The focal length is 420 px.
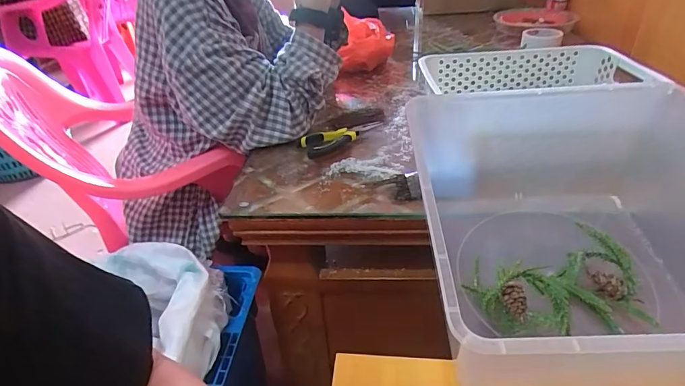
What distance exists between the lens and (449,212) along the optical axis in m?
0.534

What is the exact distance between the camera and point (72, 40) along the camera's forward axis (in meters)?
2.313

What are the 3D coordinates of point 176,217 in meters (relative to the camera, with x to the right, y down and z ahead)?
(-0.353, 0.052, 0.882)

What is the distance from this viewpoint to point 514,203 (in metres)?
0.538

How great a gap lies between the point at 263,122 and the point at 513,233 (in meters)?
0.436

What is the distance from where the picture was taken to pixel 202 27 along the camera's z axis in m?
0.645

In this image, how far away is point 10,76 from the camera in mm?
876

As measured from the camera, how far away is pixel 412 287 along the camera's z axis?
63.8 cm

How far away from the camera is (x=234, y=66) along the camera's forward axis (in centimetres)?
66.9

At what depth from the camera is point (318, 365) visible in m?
0.738

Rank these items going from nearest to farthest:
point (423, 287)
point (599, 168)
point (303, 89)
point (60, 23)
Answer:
point (599, 168) < point (423, 287) < point (303, 89) < point (60, 23)

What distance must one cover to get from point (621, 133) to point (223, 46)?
1.867 feet

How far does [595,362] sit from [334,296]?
377 millimetres

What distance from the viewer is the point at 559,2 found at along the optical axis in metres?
1.411

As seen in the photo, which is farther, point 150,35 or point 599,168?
point 150,35

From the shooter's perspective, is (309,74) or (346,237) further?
(309,74)

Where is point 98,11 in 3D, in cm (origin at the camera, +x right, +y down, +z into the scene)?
(-138.7, -103.1, 235.7)

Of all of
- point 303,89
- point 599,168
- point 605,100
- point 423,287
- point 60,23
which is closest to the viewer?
point 605,100

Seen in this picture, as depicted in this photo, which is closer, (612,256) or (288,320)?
(612,256)

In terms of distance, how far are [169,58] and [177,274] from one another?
359mm

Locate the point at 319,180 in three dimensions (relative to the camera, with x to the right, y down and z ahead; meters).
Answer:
(-0.035, -0.019, 0.619)

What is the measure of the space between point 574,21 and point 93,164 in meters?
1.364

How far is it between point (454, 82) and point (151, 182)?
1.922 feet
